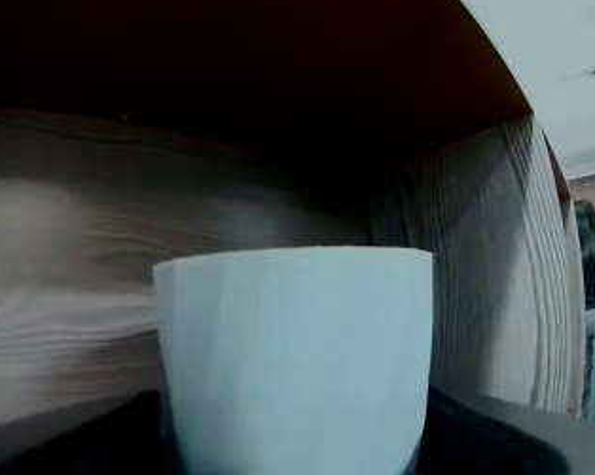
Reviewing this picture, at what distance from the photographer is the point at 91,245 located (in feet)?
0.384

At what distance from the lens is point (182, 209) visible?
146mm

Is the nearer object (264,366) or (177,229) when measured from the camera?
(264,366)

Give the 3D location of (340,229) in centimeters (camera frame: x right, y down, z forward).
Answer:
(3.2, -0.6, 21.2)

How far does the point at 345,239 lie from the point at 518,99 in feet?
0.466

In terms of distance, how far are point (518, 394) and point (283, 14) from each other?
0.697 feet

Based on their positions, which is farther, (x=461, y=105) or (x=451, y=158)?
(x=451, y=158)

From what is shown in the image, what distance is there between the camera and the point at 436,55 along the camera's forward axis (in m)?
0.101

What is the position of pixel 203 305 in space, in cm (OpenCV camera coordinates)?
(-1.9, 1.4, 5.6)

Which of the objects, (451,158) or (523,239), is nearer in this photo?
(523,239)

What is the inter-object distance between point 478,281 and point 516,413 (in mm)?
119

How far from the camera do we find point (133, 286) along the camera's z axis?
0.411ft

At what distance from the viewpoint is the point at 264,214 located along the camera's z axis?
17.5 cm

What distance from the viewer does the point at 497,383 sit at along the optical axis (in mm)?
136

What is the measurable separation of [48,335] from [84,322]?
0.018m

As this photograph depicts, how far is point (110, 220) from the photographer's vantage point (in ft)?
0.405

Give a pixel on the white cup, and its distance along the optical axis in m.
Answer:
(296, 404), 0.050 m

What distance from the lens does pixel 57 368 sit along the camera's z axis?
0.320ft
